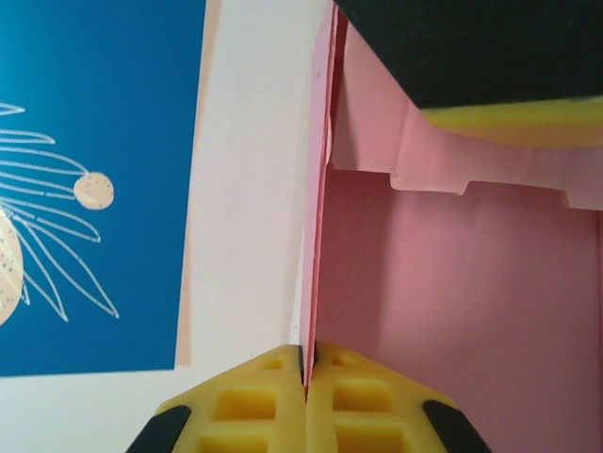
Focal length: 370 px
Prompt: Quick check: how far is point <73, 48> from the blue wall panel located at <94, 189> (inches)?
Response: 5.1 inches

Prompt: Which is nearest the camera out of the blue wall panel located at <94, 189> and point <503, 139>?
Response: point <503, 139>

Prompt: Depth of point <73, 48> from the viewer (inches)?
Response: 13.3 inches

Prompt: How far does point <196, 164> lie from the point of view of this shot (inches)?
Response: 15.1 inches

